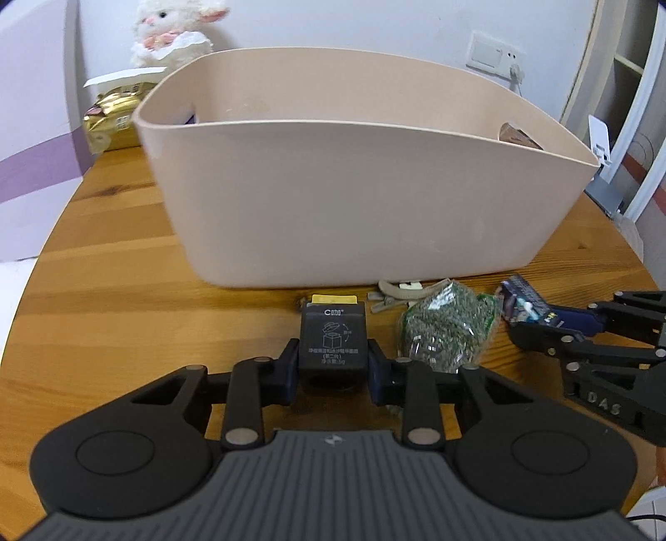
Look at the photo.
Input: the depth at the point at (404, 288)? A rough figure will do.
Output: 20 centimeters.
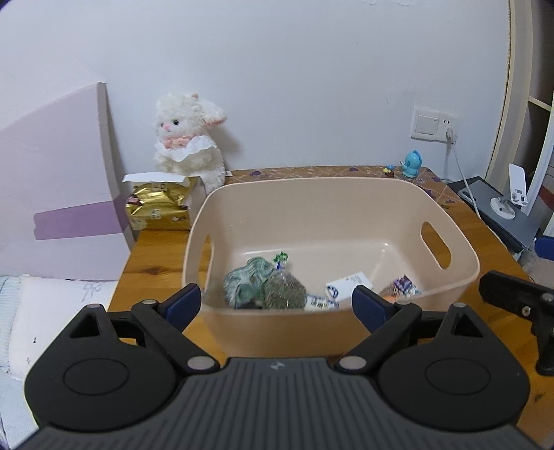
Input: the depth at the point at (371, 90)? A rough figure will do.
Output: 55 centimeters.
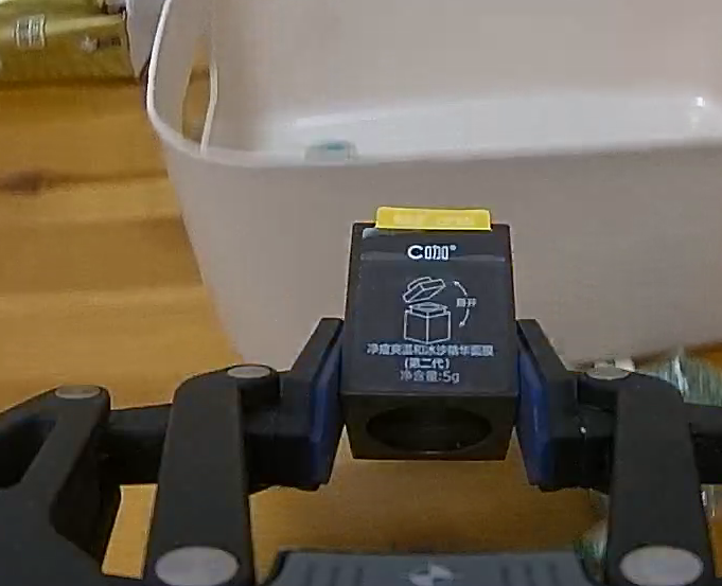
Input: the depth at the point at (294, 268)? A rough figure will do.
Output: 25 centimeters.
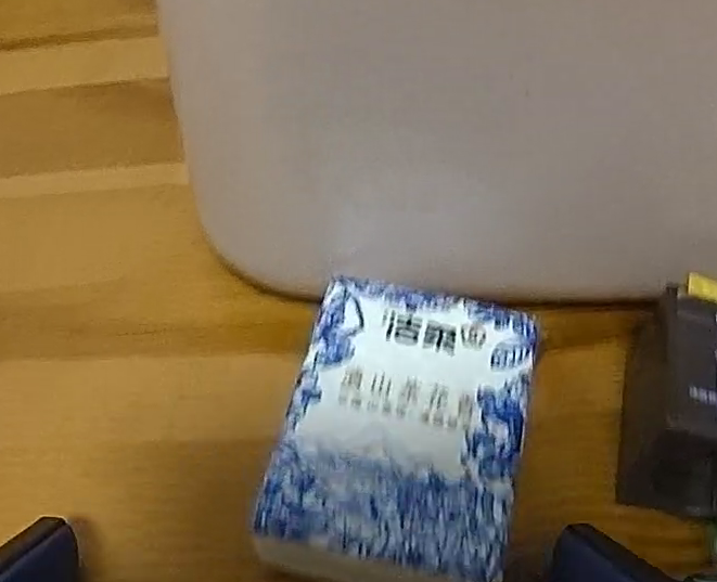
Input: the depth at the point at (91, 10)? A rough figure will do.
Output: 31 centimeters.
